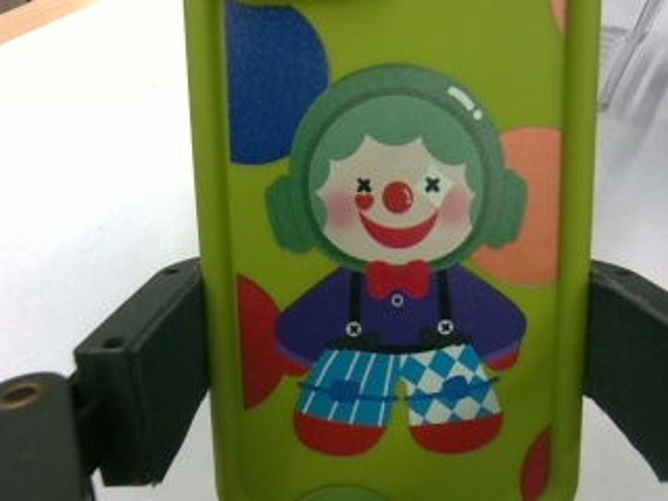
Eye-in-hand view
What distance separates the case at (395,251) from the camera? It's 77 mm away.
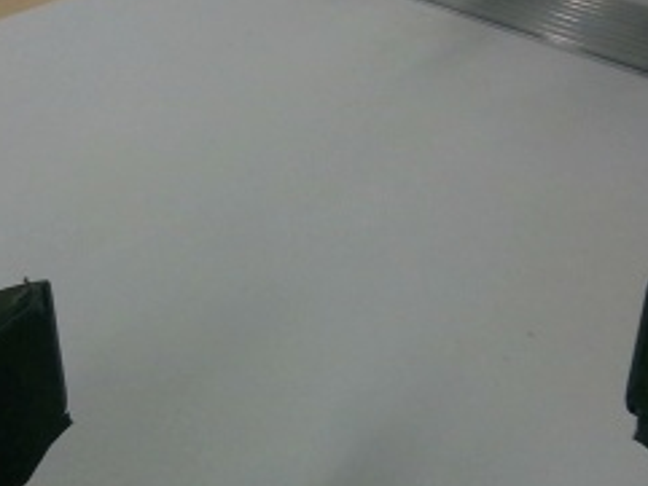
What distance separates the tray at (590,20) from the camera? It's 393 mm away.
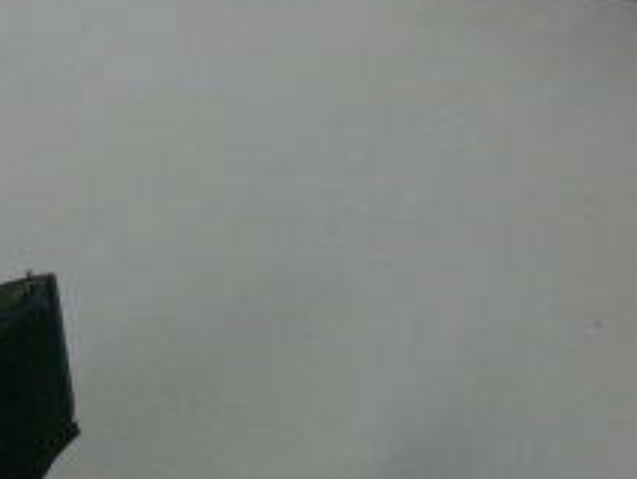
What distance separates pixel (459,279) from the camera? It's 207 mm away.
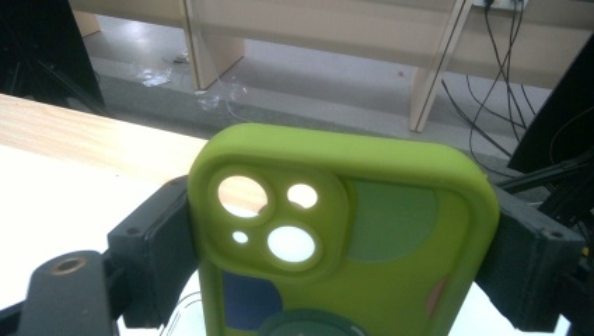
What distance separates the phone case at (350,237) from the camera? It's 79 mm away.
